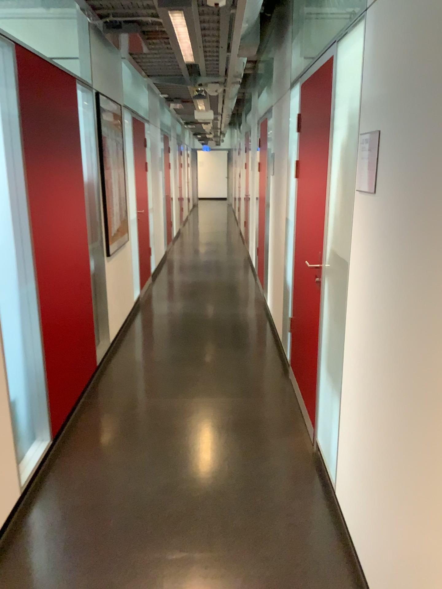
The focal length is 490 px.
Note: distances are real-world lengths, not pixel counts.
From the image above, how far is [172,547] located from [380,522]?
0.92 m

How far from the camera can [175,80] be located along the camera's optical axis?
4348 millimetres

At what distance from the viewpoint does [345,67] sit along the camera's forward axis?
2.12 metres

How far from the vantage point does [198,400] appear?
3.43m

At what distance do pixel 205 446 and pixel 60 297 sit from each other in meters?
1.23

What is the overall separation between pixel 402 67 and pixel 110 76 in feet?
11.7

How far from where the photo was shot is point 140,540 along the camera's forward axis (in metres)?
2.14

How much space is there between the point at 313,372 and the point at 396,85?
6.62 feet

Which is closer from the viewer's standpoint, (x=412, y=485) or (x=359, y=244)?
(x=412, y=485)

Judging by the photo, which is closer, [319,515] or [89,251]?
[319,515]

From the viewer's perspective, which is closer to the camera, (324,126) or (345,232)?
(345,232)

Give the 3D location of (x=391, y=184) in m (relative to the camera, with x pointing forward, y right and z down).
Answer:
(1.54, 0.54, -0.33)

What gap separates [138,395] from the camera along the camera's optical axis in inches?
138

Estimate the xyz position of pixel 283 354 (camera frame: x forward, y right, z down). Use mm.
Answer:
(3902, 500, 526)

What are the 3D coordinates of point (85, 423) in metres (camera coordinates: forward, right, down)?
(3.13, -0.86, 0.86)

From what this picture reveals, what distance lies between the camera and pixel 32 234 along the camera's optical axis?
2.56 m

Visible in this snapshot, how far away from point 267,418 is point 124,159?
9.78ft

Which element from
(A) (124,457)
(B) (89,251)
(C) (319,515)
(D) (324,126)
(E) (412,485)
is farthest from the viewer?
(B) (89,251)

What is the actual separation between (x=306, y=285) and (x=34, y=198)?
1740 millimetres

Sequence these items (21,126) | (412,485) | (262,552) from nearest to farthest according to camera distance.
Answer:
1. (412,485)
2. (262,552)
3. (21,126)

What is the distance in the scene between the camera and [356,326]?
1.94 meters

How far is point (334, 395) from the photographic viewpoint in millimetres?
2389

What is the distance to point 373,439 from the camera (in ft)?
5.69
